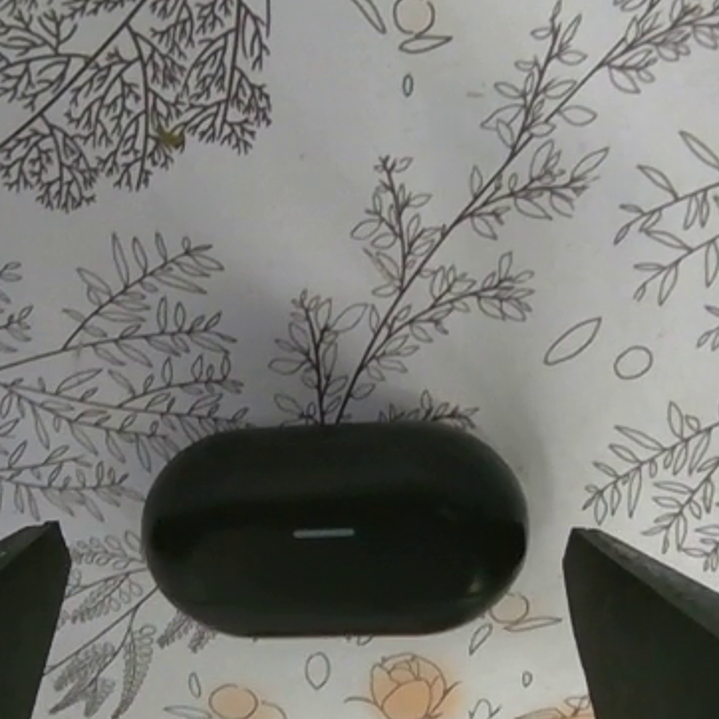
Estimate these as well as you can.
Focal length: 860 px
Input: Before I go further, how long is the black oval capsule? In m, please.
Output: Around 0.064 m
Input: What gripper opening do I need for the black oval capsule? In m, please.
Output: Around 0.037 m
